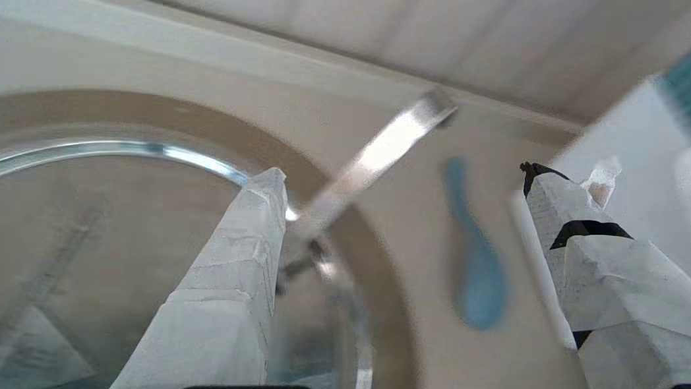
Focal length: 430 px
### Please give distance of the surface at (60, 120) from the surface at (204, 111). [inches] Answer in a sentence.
distance from the surface at (60, 120) to the surface at (204, 111) is roughly 3.1 inches

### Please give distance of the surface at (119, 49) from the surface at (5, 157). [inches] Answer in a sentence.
distance from the surface at (119, 49) to the surface at (5, 157) is roughly 4.1 inches

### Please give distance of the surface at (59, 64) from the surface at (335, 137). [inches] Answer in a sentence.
distance from the surface at (59, 64) to the surface at (335, 137) is roughly 7.1 inches

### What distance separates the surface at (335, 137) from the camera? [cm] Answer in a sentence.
Relative to the camera, the surface at (335, 137) sits at a depth of 32.8 centimeters.

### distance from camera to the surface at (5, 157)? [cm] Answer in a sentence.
The surface at (5, 157) sits 22.3 centimeters from the camera.

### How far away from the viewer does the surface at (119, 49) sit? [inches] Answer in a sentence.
Along the camera's viewing axis, the surface at (119, 49) is 11.4 inches out.

